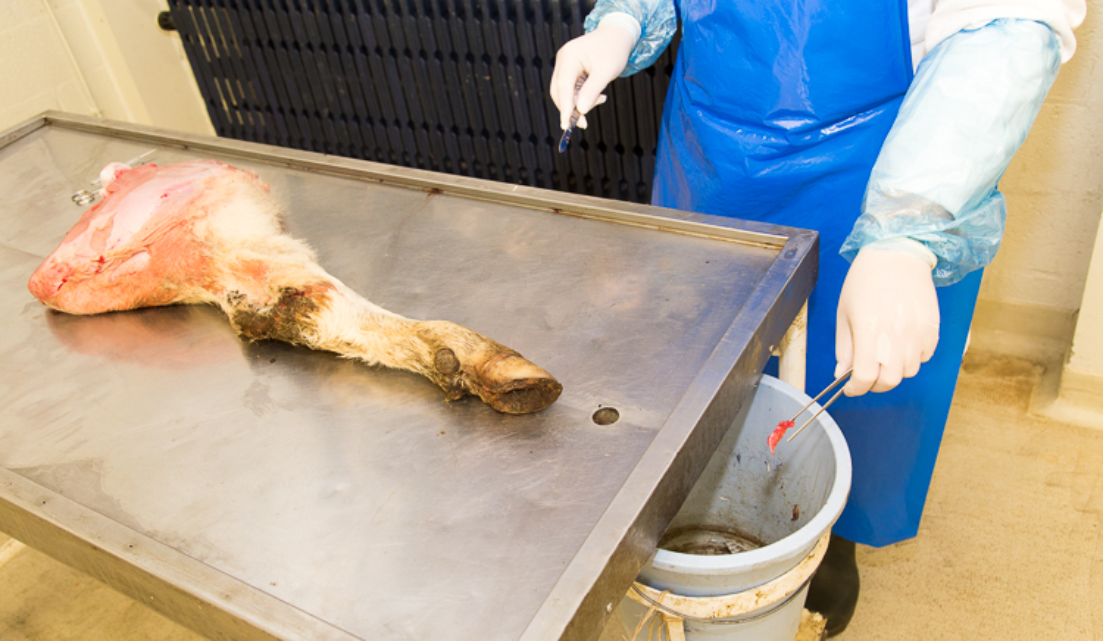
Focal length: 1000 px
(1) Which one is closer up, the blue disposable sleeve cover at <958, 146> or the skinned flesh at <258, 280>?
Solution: the blue disposable sleeve cover
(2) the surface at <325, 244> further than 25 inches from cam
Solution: yes
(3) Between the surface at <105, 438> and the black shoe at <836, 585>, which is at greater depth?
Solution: the black shoe at <836, 585>
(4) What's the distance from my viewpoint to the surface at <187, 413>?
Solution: approx. 128.5 centimetres
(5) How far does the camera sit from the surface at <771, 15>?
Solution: approx. 133.8 centimetres
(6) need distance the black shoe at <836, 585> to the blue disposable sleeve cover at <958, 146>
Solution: approx. 88.7 centimetres
